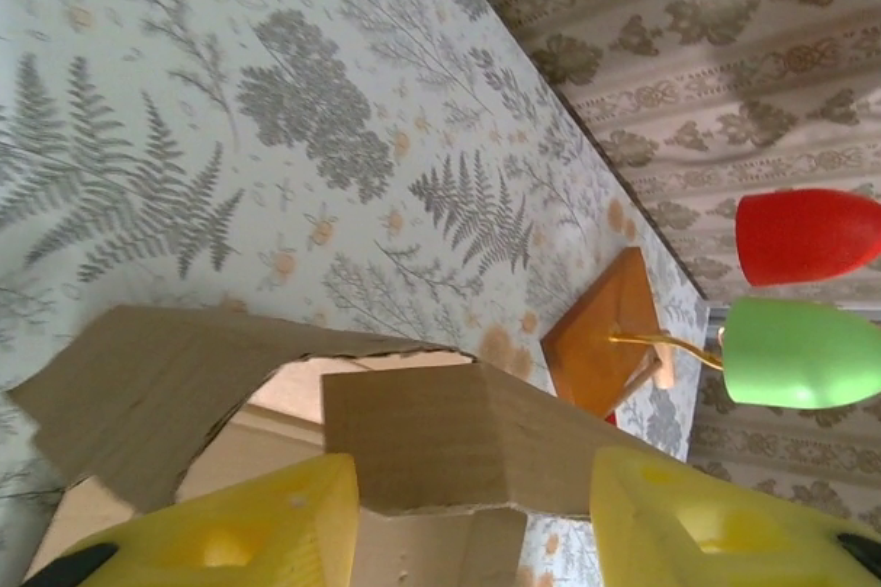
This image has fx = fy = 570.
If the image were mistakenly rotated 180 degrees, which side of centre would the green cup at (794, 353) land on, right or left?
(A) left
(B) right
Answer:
(A)
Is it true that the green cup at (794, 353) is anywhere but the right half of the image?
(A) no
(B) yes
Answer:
(A)
